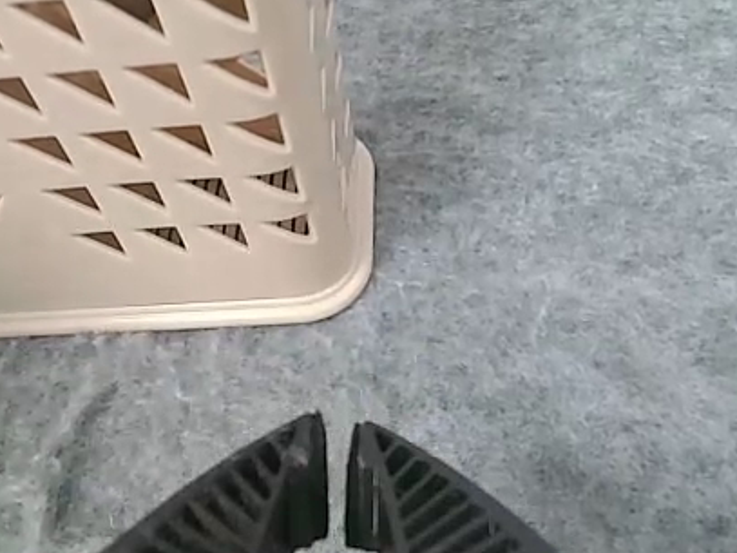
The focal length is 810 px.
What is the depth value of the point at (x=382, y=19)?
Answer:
Somewhere near 29.1 centimeters.
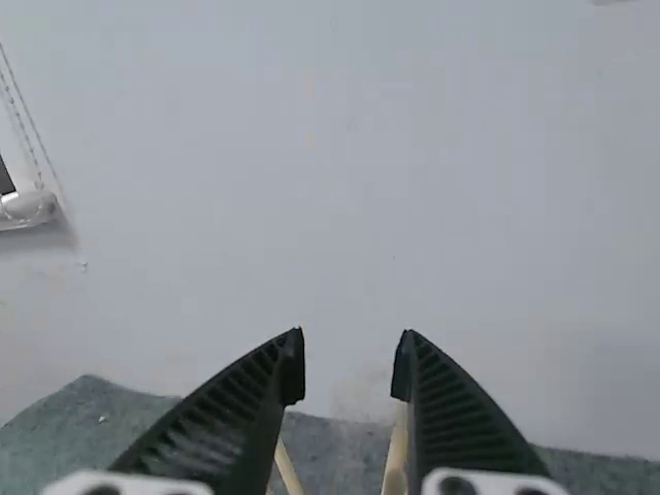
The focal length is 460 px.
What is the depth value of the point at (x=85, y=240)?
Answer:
Somewhere near 52.3 centimeters.
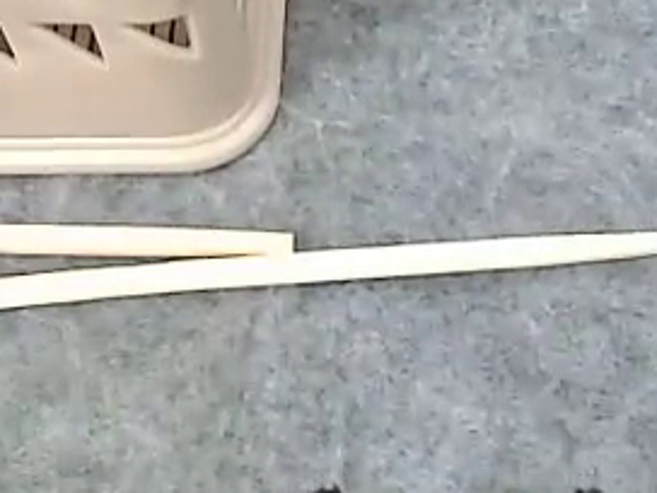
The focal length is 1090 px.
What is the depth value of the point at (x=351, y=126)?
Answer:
Somewhere near 22.2 centimeters.
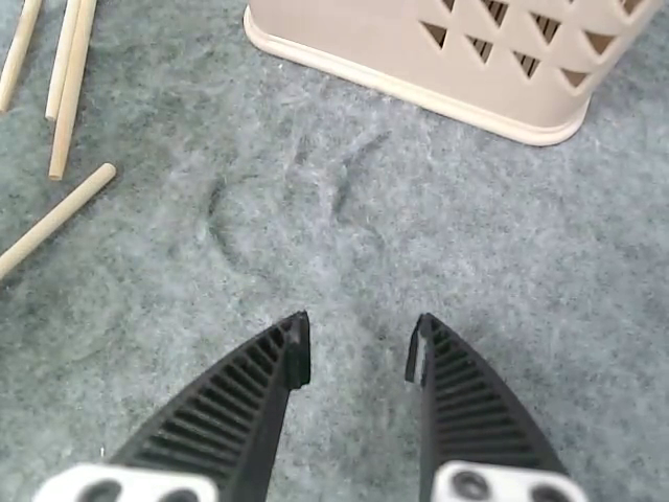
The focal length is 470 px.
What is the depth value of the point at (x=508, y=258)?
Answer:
Somewhere near 16.8 centimeters.
